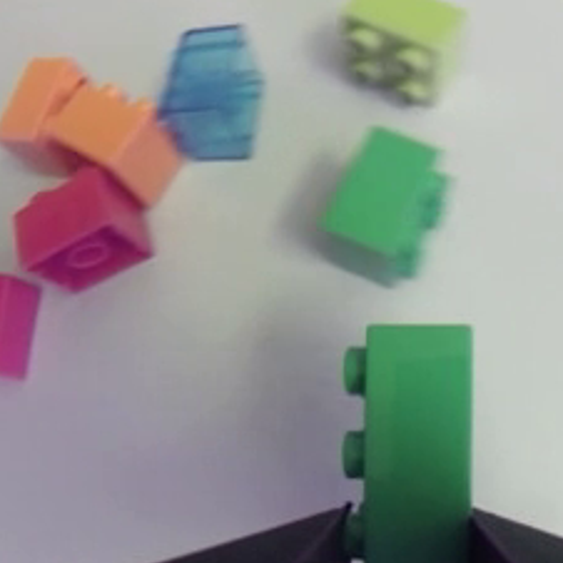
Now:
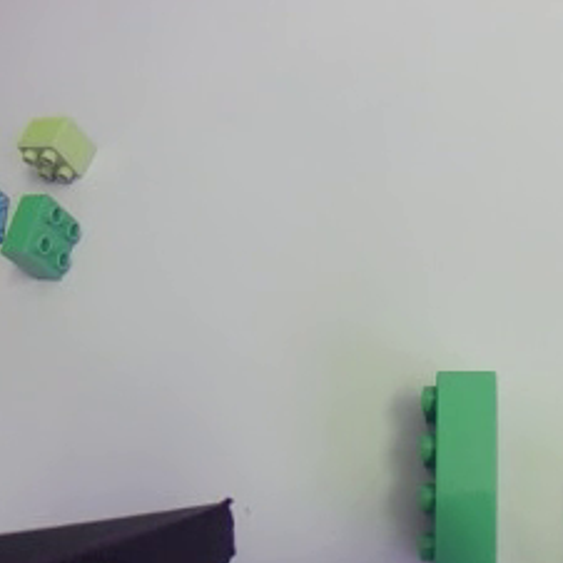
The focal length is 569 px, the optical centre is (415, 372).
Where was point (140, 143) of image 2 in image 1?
[550, 101]
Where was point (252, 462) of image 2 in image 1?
out of view
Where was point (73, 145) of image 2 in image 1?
[458, 59]
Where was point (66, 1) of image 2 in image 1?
out of view
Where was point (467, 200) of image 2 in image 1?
out of view
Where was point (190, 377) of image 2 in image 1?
out of view
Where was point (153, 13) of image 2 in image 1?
out of view
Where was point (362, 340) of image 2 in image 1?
out of view
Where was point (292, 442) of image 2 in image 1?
out of view
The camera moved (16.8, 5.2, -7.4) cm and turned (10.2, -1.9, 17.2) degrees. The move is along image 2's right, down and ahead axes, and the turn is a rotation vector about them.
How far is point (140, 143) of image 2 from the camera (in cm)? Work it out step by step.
In image 1: (550, 101)
Lens distortion: too large to triangulate
Depth by eye: about 25.3 cm
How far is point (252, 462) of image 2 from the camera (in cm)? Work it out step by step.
In image 1: out of view, so can't triangulate
Depth by eye: about 20.5 cm
